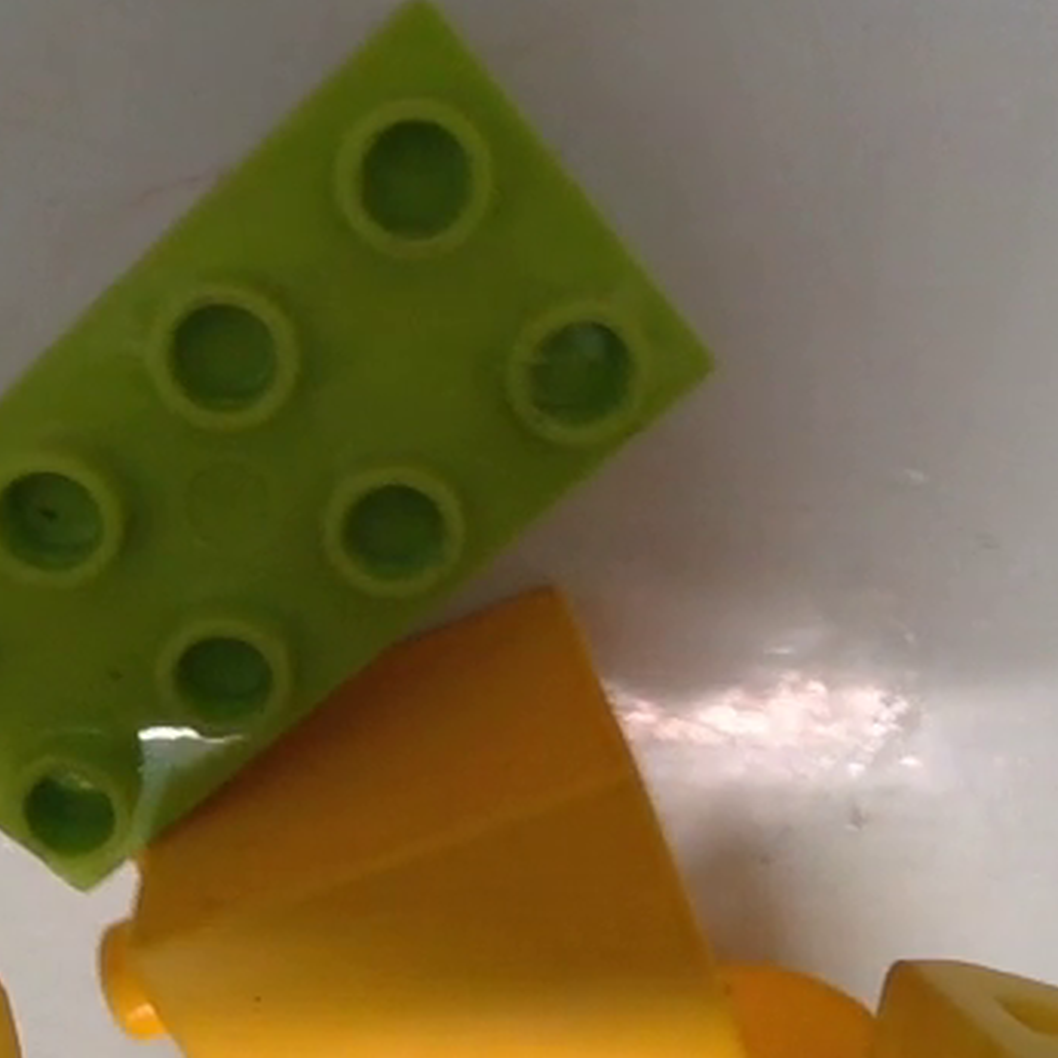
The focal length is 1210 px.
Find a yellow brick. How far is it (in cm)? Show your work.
Location: (421, 995)
Endpoints: (177, 1045), (660, 834)
Apparent size = √((660 − 177)² + (1045 − 834)²) = 527 px
Real size ≈ 3.8 cm
Distance from the camera = focal length × real size ÷ apparent size = 1210 × 3.8 ÷ 527 = 8.7 cm
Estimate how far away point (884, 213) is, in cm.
9.8
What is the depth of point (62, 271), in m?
0.095
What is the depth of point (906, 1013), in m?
0.087
